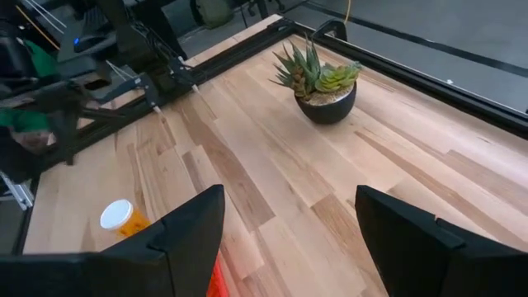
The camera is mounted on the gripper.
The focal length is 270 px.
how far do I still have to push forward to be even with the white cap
~21.6 centimeters
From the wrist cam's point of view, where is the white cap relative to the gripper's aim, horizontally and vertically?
22.3 centimeters left; 16.0 centimeters down
